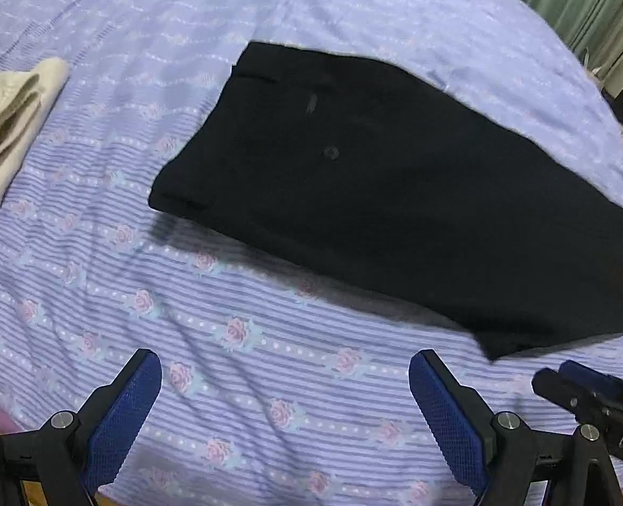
- So how far away from us is point (398, 212) in this picture?
- About 27cm
- Along the viewing direction, how far away is point (270, 108)?
- About 29cm
- How far does point (399, 385) lie from the point of view of this shot?
- About 24cm
- Work out how far point (261, 42) is from the camera's viewpoint.
- About 32cm
